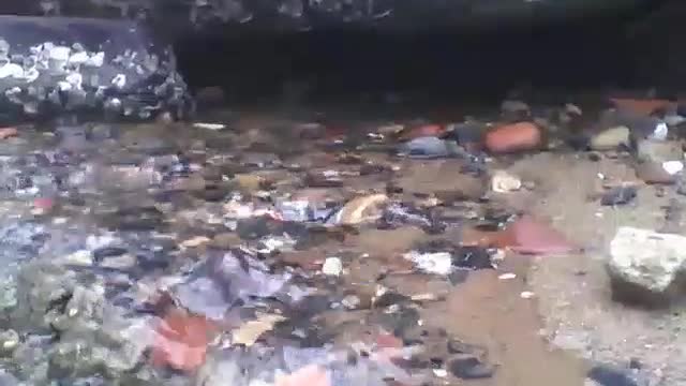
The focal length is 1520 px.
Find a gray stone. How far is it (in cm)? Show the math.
Location: (659, 150)
Edges: (637, 149), (683, 152)
Size in the image = √((683 − 637)² + (152 − 149)²) = 46 px
Actual size ≈ 6.7 cm
Distance from the camera = focal length × actual size ÷ size in the image = 1520 × 6.7 ÷ 46 = 221.4 cm
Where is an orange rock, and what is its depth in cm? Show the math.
Location: (641, 104)
Edges: (610, 101), (671, 105)
Size in the image = √((671 − 610)² + (105 − 101)²) = 61 px
Actual size ≈ 9.8 cm
Distance from the camera = focal length × actual size ÷ size in the image = 1520 × 9.8 ÷ 61 = 244.2 cm
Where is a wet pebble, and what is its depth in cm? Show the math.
Location: (428, 148)
Edges: (399, 148), (455, 146)
Size in the image = √((455 − 399)² + (148 − 146)²) = 56 px
Actual size ≈ 8.3 cm
Distance from the camera = focal length × actual size ÷ size in the image = 1520 × 8.3 ÷ 56 = 225.3 cm
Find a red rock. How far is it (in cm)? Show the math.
Location: (537, 238)
Edges: (507, 229), (573, 248)
Size in the image = √((573 − 507)² + (248 − 229)²) = 69 px
Actual size ≈ 8.8 cm
Distance from the camera = focal length × actual size ÷ size in the image = 1520 × 8.8 ÷ 69 = 193.9 cm
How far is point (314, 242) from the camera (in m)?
1.946
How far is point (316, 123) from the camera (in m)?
2.411
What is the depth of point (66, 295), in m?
1.802
